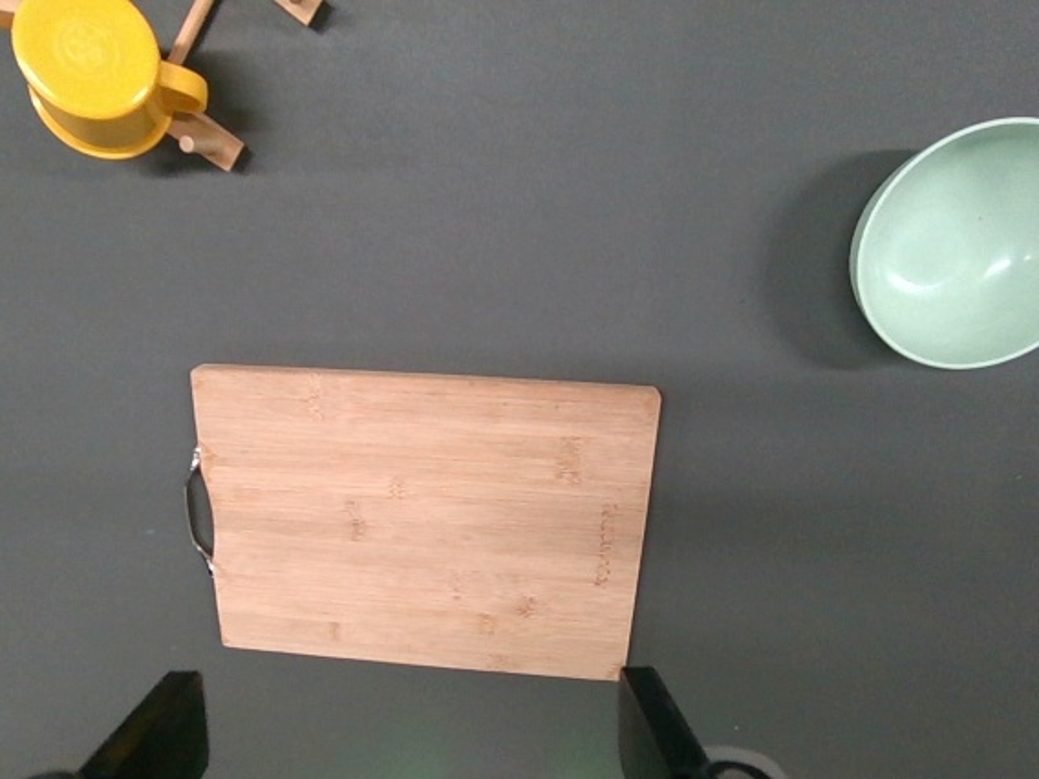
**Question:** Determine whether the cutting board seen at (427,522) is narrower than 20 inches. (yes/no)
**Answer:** Yes.

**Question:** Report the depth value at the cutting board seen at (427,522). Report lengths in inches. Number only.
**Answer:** 20.8

